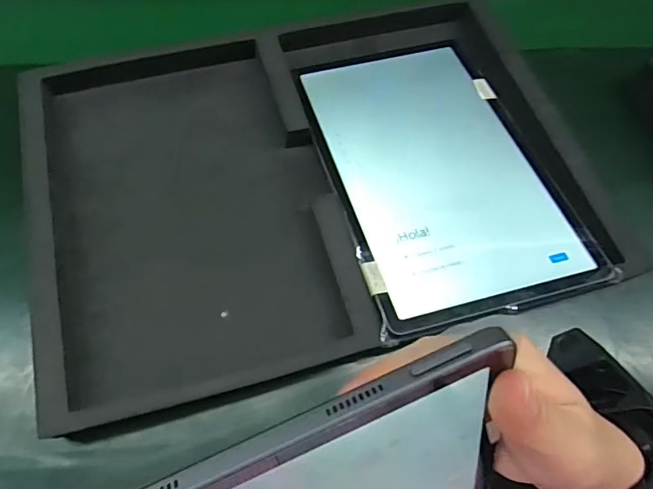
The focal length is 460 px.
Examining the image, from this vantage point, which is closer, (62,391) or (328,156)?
(62,391)

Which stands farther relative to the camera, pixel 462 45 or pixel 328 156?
pixel 462 45

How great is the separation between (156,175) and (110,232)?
62 mm

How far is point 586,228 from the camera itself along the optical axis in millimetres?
360

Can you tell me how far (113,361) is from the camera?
0.303 metres

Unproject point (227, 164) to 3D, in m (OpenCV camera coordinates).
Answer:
(-0.086, -0.069, 0.383)

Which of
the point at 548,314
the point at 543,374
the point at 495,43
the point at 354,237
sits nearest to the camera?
the point at 543,374

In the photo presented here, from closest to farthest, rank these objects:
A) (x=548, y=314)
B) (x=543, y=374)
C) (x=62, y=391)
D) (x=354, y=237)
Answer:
(x=543, y=374)
(x=62, y=391)
(x=354, y=237)
(x=548, y=314)

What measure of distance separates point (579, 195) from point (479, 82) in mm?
128

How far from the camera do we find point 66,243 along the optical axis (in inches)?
12.75

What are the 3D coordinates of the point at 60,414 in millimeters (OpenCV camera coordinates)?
(-165, 105, 270)

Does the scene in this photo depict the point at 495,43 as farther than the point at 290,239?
Yes

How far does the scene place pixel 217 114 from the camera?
39.4 cm

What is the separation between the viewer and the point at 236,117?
394mm

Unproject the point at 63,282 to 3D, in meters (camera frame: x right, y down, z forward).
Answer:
(-0.191, 0.027, 0.314)

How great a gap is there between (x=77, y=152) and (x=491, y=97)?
1.148 ft

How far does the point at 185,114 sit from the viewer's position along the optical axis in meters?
0.390

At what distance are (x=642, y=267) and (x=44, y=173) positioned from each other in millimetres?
449

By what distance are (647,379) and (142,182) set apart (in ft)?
1.353

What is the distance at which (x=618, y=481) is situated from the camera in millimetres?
223

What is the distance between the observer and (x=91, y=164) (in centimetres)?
35.0

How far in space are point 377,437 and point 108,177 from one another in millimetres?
293

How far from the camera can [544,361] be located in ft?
0.626
